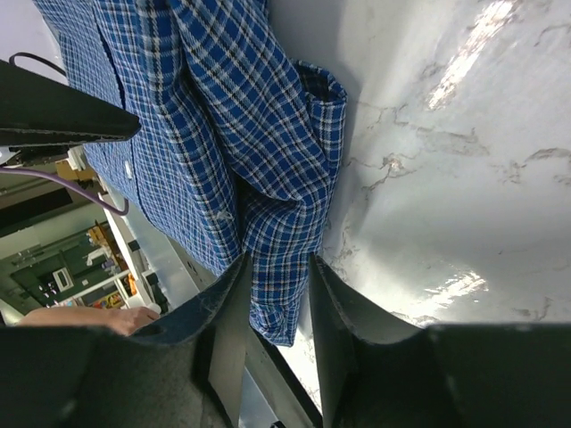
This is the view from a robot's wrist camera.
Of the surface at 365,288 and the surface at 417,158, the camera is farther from the surface at 365,288.
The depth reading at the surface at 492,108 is 3.5 inches.
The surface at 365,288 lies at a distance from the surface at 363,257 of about 0.7 inches.
